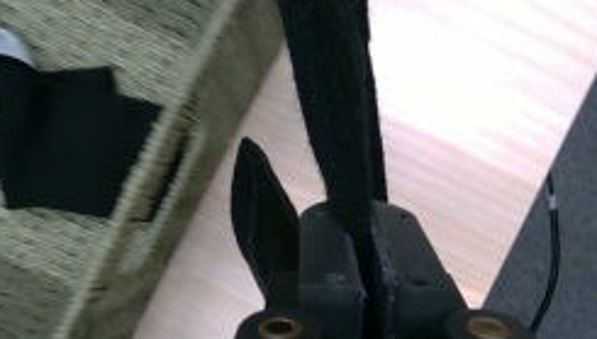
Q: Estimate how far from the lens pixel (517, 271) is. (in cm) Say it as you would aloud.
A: ninety-four centimetres
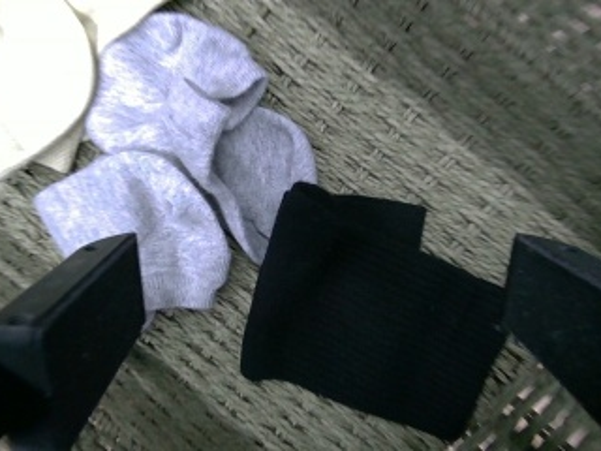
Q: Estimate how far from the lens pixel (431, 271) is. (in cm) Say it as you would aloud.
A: seventeen centimetres
